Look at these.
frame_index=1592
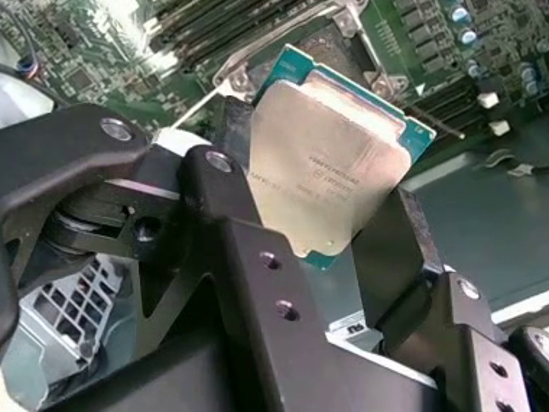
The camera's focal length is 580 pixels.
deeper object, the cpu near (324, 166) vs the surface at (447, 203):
The surface at (447, 203).
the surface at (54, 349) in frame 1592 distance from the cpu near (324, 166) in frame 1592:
11 inches.
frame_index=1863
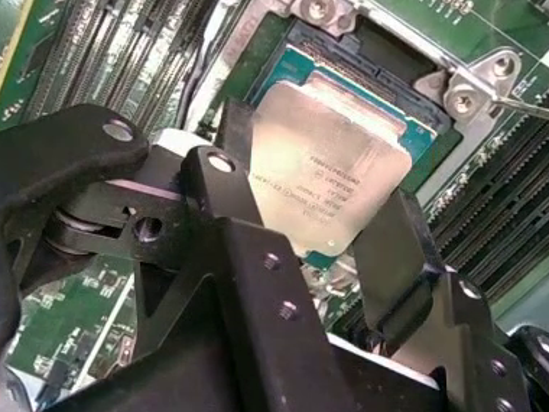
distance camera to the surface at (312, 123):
6 inches.
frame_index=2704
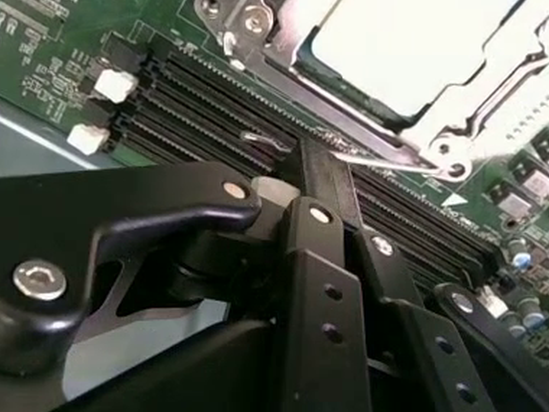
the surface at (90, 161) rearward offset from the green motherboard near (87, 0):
1 inch.
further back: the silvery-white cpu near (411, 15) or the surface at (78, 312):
The silvery-white cpu near (411, 15).
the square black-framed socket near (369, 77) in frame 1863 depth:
6 inches.
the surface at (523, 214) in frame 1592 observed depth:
12 inches.
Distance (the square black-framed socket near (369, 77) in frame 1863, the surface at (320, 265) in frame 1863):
2 inches.
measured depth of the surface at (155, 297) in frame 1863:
4 inches.
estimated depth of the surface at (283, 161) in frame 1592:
6 inches.
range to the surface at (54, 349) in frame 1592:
14 inches.
